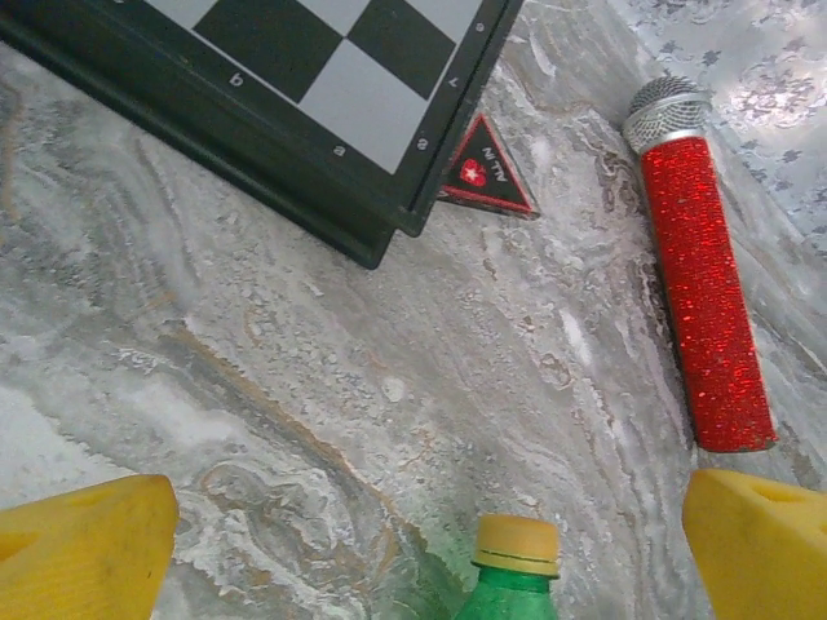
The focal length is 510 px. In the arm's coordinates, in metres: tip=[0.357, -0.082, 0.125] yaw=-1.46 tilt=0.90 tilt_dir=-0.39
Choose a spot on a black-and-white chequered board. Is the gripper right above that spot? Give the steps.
Black-and-white chequered board: at (335, 63)
Going straight down, the gripper lands at: (270, 486)
Gap right in the picture ≈ -0.002 m
Gap up in the picture ≈ 0.150 m
Picture right, in the arm's axes = (cos(yaw), sin(yaw)) = (cos(-1.46), sin(-1.46)) = (0.111, -0.994)
Picture up, in the arm's axes = (-sin(yaw), cos(yaw)) = (0.994, 0.111)
Move = gap right × picture right + gap up × picture up = -0.002 × (0.111, -0.994) + 0.150 × (0.994, 0.111) = (0.149, 0.019) m
Target = tip + move = (0.357, -0.082) + (0.149, 0.019) = (0.506, -0.063) m
Length of the move = √(0.149² + 0.019²) = 0.150 m
Lined up (within 0.02 m)? 0.150 ≥ 0.02, so no
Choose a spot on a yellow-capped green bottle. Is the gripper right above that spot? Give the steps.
Yellow-capped green bottle: at (513, 575)
Going straight down, the gripper lands at: (270, 486)
Gap right in the picture ≈ 0.076 m
Gap up in the picture ≈ -0.029 m
Picture right, in the arm's axes = (cos(yaw), sin(yaw)) = (cos(-1.46), sin(-1.46)) = (0.111, -0.994)
Picture up, in the arm's axes = (-sin(yaw), cos(yaw)) = (0.994, 0.111)
Move = gap right × picture right + gap up × picture up = 0.076 × (0.111, -0.994) + (-0.029) × (0.994, 0.111) = (-0.020, -0.079) m
Target = tip + move = (0.357, -0.082) + (-0.020, -0.079) = (0.337, -0.161) m
Length of the move = √((-0.020)² + (-0.079)²) = 0.081 m
Lined up (within 0.02 m)? 0.081 ≥ 0.02, so no
